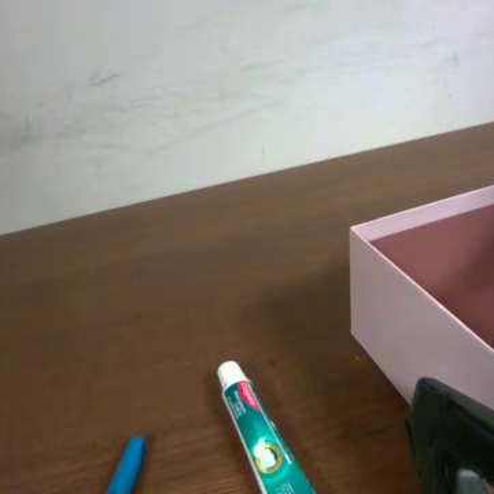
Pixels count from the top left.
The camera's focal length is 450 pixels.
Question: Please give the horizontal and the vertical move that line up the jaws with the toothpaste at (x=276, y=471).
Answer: That's 4.2 cm right and 13.8 cm down.

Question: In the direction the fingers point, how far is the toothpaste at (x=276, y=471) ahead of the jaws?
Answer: 8.9 cm more.

